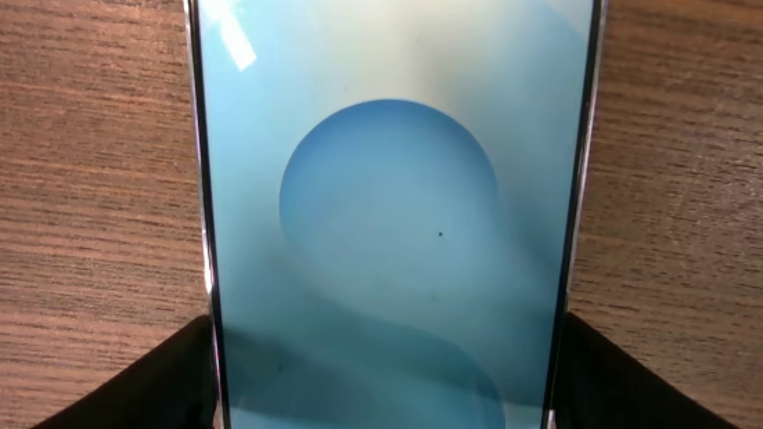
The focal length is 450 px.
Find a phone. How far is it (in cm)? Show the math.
Location: (393, 54)
Edge pixels: (201, 181), (582, 181)
Span in pixels = 582 - 201 = 381 px
Actual span ≈ 6.8 cm
Depth = focal length × actual span / span in pixels = 450 × 6.8 / 381 = 8.0 cm
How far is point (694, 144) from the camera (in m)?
0.090
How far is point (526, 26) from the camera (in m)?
0.073
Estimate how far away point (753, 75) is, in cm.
8.7
